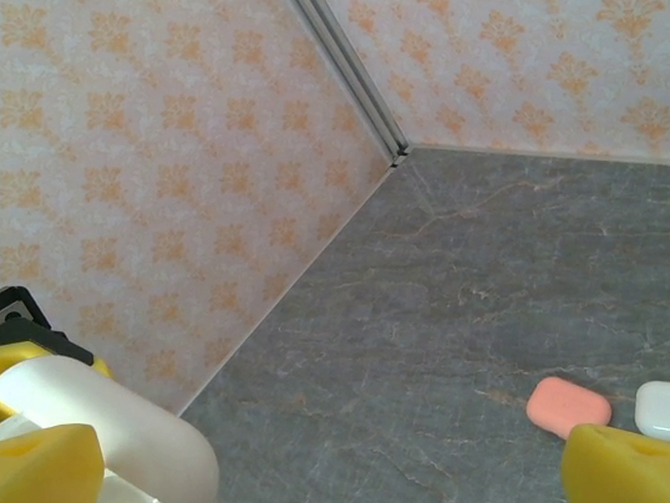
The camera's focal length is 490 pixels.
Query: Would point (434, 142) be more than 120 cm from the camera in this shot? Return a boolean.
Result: False
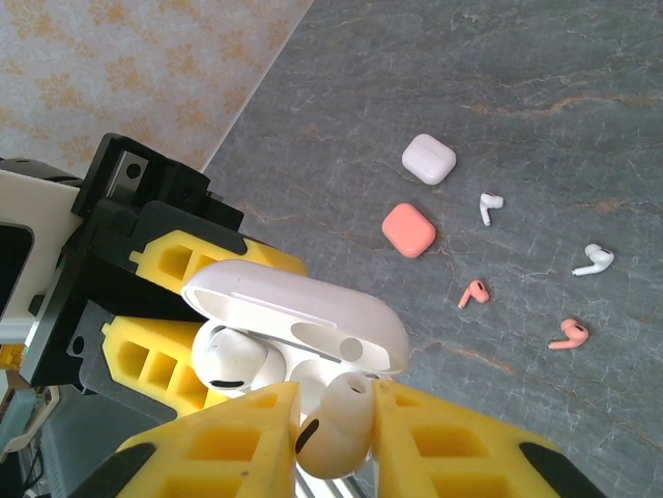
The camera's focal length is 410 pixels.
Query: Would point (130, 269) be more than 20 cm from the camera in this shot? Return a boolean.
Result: False
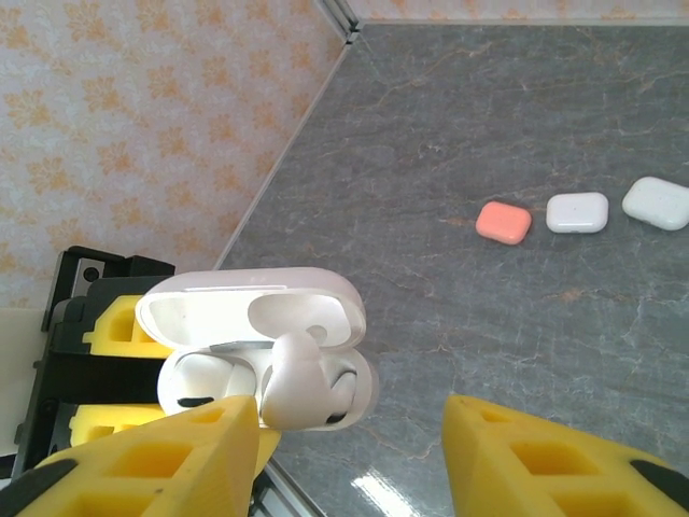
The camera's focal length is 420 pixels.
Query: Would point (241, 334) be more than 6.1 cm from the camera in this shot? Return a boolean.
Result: True
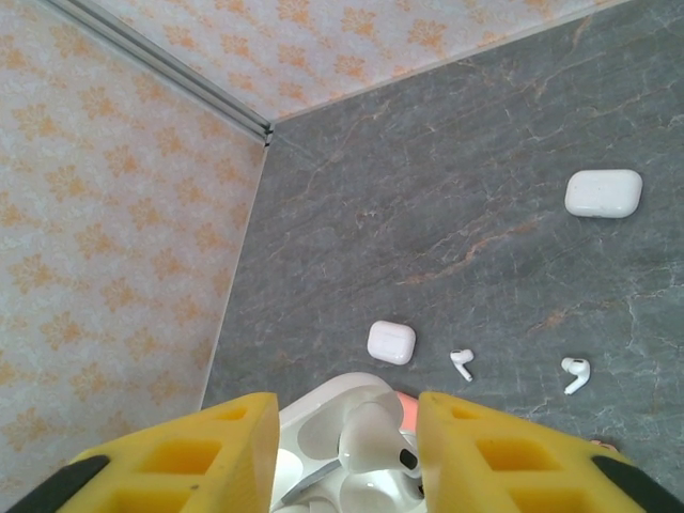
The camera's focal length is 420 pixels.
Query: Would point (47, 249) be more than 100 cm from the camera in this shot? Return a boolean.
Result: False
